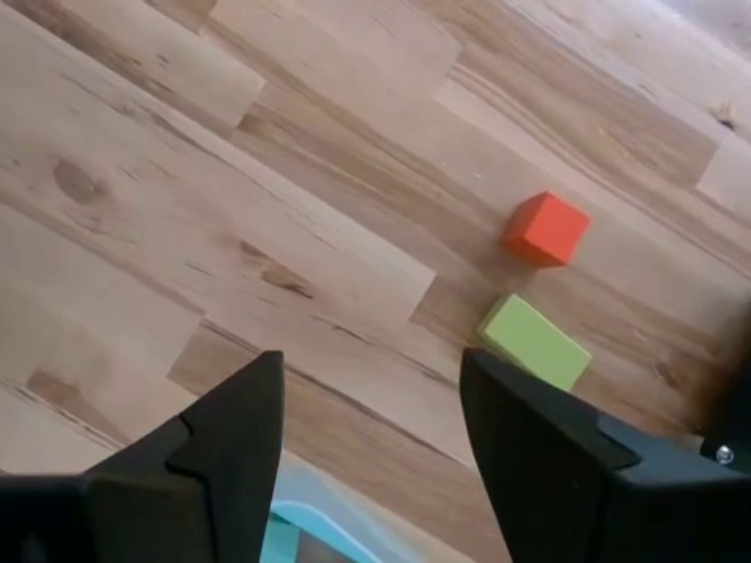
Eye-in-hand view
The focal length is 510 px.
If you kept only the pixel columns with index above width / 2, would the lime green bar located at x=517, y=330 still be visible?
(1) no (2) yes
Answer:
2
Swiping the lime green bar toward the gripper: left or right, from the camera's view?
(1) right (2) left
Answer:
2
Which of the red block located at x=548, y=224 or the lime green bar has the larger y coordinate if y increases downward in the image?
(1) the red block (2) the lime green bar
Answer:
2
